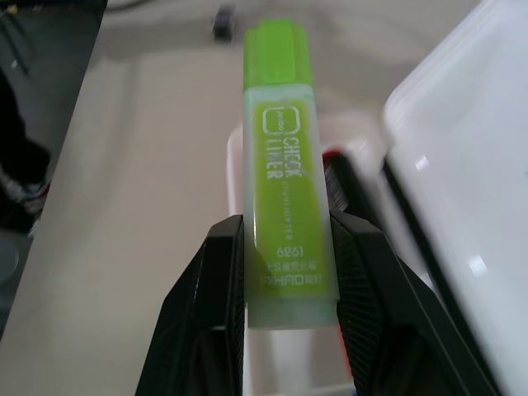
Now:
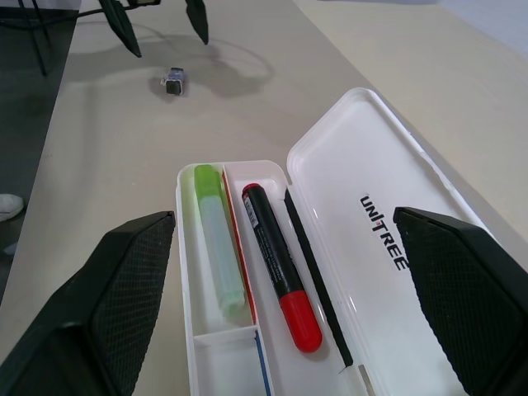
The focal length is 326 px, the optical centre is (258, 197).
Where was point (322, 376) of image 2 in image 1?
out of view
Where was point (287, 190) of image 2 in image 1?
[387, 156]
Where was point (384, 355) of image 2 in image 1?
out of view
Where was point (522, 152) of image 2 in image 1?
out of view
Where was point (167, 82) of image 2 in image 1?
[213, 24]
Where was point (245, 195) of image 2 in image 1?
[323, 168]
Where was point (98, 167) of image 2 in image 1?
[131, 138]
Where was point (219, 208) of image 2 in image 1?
hidden
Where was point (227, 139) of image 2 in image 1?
hidden
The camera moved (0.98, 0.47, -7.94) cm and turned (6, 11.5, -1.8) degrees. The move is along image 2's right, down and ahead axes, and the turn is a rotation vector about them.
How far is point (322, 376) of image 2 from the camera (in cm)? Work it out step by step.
Match in image 1: out of view, so can't triangulate
Estimated depth ≈ 19.2 cm
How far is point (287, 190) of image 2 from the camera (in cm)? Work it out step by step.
Match in image 1: (387, 156)
Lens distortion: small
With the camera's turn undone = (387, 156) rotated by (-6, -11.5, 1.8) degrees = (316, 195)
Disparity in x = 316 − 287 = 29 px
Pixels from centre = 316 − 258 = 58 px
Depth = (focal length × move right − pixels from centre × move ahead) ÷ disparity = (326 × 0.98 − 58 × (-7.94)) ÷ 29 = (319.48 − (-460.52)) ÷ 29 = 780 ÷ 29 = 26.9 cm
